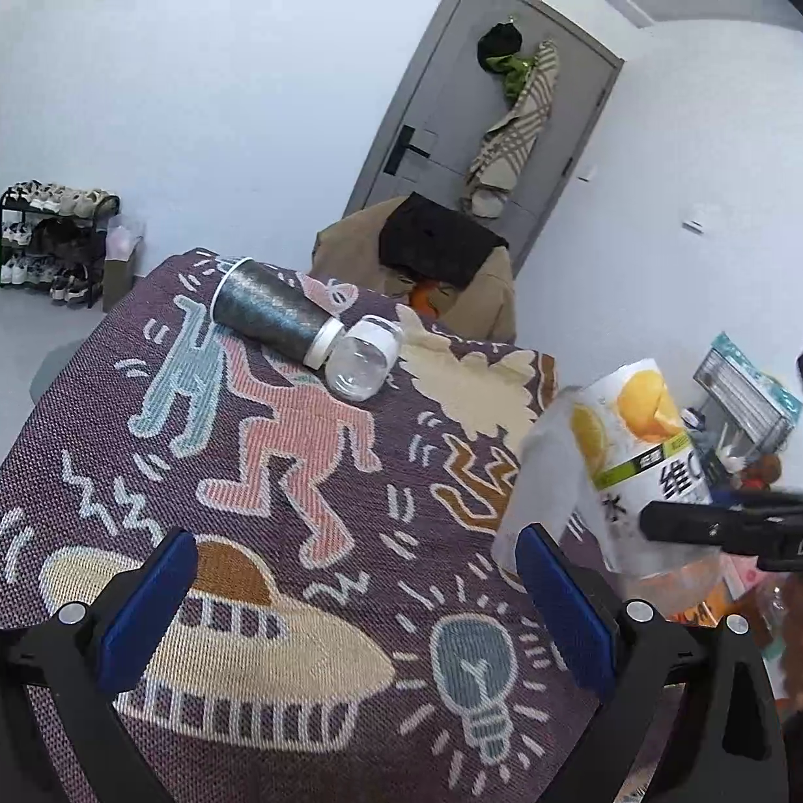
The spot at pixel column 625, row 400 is 20.8 cm above the table.
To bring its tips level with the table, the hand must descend 14.8 cm.
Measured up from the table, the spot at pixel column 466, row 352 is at 2.2 cm.
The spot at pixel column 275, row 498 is 0.0 cm above the table.
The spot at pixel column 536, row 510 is 5.2 cm above the table.
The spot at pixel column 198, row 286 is 1.7 cm above the table.
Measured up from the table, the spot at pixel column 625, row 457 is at 19.0 cm.
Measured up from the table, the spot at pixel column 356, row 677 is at 0.0 cm.
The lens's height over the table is 25.2 cm.
